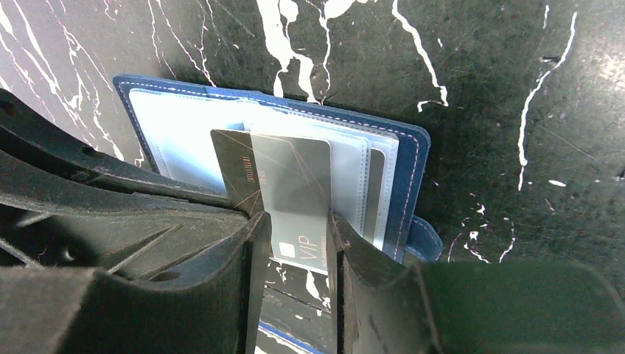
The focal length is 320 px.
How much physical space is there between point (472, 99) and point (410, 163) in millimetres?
29

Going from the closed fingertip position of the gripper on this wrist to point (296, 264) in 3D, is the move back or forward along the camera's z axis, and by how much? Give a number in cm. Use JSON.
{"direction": "forward", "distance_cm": 3.3}

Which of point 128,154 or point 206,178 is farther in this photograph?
point 128,154

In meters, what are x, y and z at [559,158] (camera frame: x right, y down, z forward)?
(0.076, -0.007, 0.097)

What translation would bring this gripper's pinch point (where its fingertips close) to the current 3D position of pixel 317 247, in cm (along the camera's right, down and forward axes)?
(1.0, 1.7, 1.7)

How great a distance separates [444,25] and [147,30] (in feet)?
0.446

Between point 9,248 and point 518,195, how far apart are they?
0.186 meters

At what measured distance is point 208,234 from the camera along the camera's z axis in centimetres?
16.3

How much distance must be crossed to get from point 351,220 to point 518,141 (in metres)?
0.072

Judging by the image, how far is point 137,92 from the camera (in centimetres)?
15.6

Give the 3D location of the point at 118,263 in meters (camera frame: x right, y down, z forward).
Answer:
(-0.093, 0.040, 0.151)

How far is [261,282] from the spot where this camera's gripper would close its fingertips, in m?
0.033

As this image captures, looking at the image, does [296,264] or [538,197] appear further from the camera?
[296,264]

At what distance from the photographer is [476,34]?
0.090m

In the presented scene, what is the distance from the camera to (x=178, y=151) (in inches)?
6.70

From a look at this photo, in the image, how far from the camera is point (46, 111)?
26.2 centimetres

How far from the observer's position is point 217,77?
0.148 m

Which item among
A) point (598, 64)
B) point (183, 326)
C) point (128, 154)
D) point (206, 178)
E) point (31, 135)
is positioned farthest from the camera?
point (128, 154)

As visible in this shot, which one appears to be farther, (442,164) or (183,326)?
(442,164)

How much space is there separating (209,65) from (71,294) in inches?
5.21

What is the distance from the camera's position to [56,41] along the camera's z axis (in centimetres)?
19.6

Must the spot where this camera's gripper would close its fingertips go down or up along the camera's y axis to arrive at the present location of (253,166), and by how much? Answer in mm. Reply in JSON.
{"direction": "up", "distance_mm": 24}

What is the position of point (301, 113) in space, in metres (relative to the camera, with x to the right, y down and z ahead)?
(-0.005, -0.026, 0.126)

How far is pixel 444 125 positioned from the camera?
10.9 cm

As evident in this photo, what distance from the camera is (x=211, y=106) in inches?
5.59

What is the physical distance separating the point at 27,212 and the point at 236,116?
8.9 cm

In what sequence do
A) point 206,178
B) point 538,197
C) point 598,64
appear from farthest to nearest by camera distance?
point 206,178 → point 538,197 → point 598,64
